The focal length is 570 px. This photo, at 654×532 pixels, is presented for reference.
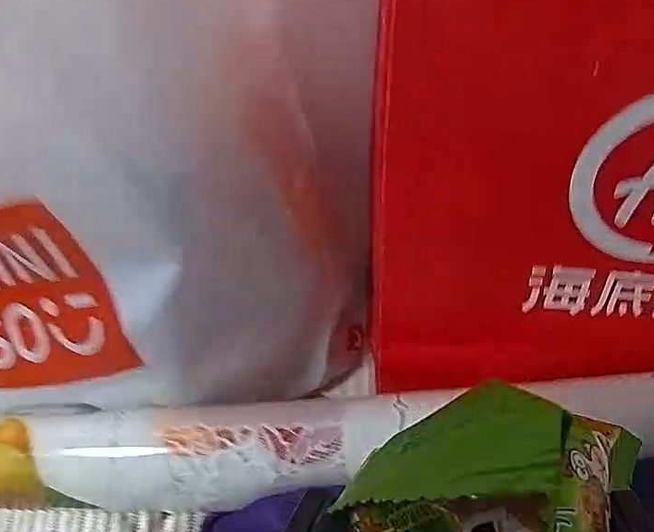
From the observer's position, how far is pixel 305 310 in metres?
0.262

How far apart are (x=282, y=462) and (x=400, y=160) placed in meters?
0.125

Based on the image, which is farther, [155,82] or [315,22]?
[315,22]

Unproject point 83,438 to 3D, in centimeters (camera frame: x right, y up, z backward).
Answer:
(-11.1, -6.9, -22.7)

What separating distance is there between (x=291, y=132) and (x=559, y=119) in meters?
0.108

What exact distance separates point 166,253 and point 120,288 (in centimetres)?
2.4

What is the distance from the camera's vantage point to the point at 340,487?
21.9 cm

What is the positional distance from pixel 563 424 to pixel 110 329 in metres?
0.172

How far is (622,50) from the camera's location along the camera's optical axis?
0.519ft

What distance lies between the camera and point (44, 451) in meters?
0.225

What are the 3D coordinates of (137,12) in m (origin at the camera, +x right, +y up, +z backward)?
(-0.055, 0.069, -0.139)

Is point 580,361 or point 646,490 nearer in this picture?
point 646,490

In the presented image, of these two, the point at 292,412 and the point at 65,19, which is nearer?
the point at 65,19

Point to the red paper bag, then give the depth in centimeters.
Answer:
(598, 110), 17.4 centimeters

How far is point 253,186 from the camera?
210 millimetres

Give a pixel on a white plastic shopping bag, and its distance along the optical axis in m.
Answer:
[44, 103], 0.145 m

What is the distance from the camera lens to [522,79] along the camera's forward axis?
0.558 ft

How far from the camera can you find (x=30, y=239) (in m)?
0.181

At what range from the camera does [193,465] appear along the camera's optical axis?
221mm
